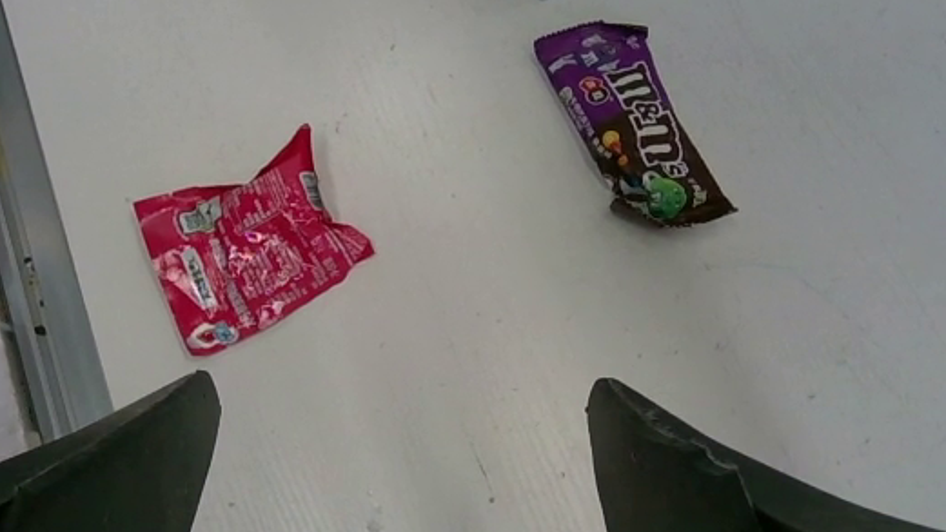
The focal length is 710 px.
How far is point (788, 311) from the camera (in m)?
0.344
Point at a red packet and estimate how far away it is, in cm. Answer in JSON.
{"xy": [251, 258], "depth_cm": 35.2}
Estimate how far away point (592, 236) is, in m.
0.359
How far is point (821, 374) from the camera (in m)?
0.335
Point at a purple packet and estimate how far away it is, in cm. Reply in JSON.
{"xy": [634, 124], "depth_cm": 34.9}
